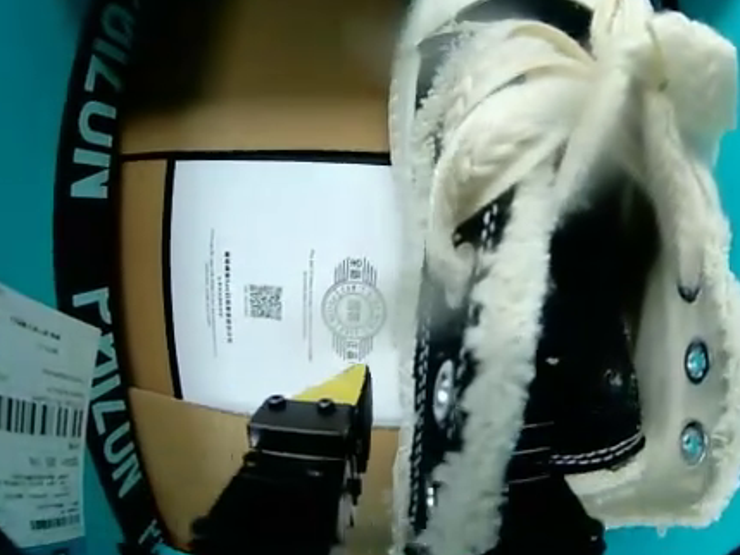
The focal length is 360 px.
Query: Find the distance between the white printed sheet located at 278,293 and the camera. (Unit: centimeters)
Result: About 14.4 centimeters.
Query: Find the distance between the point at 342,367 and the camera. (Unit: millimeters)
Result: Roughly 148 millimeters.
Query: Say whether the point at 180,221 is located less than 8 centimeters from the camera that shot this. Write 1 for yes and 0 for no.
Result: 0
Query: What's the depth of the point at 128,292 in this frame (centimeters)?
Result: Depth: 14.9 centimeters.
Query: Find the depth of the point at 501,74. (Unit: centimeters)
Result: Around 5.3 centimeters.
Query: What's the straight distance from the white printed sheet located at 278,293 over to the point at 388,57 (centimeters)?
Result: Roughly 10.4 centimeters in a straight line.
